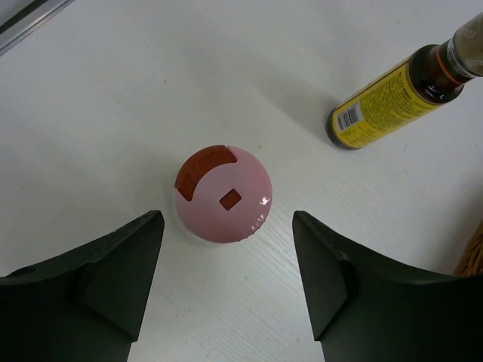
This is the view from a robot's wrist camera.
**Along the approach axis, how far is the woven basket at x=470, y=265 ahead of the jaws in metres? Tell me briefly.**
Something like 0.030 m.

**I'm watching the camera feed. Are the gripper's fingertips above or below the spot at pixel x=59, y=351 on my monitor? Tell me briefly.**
The gripper's fingertips appear above the spot at pixel x=59, y=351 in the 2D image.

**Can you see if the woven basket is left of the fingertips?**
No

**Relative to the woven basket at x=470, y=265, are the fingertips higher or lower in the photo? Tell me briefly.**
The fingertips are higher in the photo.

